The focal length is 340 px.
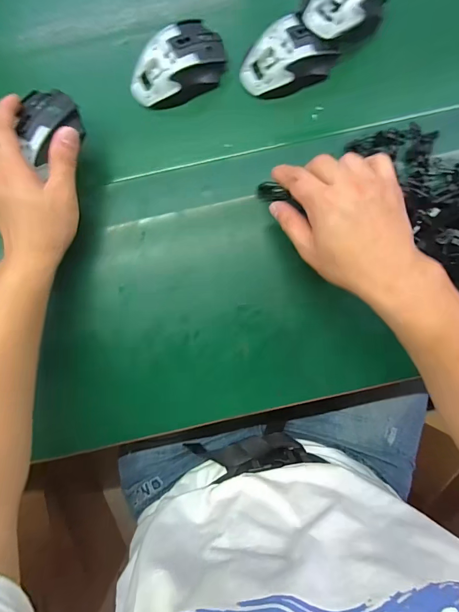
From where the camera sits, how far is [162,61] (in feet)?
1.257

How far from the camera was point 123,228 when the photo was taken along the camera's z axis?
0.407 metres

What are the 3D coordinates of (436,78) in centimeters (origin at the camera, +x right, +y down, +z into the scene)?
(63.6, -69.7, 105.3)

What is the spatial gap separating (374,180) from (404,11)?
3.691 feet

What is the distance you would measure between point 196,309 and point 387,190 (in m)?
0.232

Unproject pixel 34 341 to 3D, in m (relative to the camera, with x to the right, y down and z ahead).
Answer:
(-0.192, 0.035, 0.338)

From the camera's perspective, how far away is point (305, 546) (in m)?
0.279

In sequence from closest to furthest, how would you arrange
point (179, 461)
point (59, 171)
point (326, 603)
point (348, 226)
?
point (326, 603)
point (348, 226)
point (59, 171)
point (179, 461)

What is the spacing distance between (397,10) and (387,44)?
8.4cm

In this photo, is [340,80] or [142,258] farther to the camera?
[340,80]

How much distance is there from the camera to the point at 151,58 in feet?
1.268

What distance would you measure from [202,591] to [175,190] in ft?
1.230

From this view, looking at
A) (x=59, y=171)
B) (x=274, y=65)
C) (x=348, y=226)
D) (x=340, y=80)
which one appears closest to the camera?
(x=348, y=226)

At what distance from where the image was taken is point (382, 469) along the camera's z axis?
48.8 cm

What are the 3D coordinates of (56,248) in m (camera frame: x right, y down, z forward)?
(-0.175, -0.058, 0.348)

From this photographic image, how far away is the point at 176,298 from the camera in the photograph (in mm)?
405

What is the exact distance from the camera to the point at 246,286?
0.410 metres

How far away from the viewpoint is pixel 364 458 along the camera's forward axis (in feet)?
1.583

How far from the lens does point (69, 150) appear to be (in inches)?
13.61

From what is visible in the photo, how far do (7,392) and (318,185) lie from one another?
1.084ft

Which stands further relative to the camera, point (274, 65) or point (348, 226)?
point (274, 65)

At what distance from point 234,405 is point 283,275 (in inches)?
6.46

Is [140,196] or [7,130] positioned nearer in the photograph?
[7,130]
